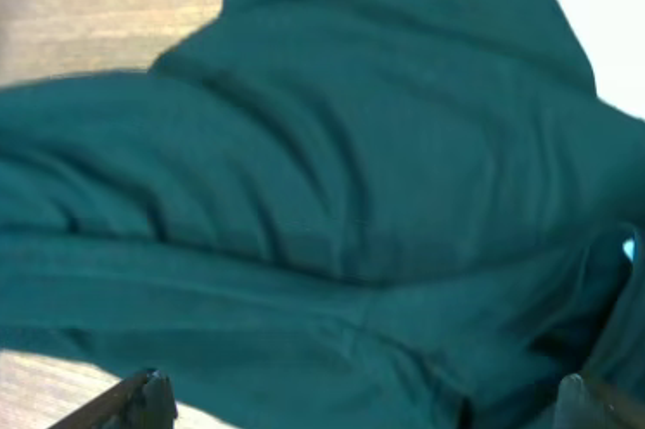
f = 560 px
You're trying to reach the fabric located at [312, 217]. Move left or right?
left
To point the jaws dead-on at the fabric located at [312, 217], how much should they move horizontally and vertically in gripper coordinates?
left 3.4 centimetres and down 8.8 centimetres
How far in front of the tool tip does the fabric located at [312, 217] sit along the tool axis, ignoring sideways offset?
24.3 centimetres
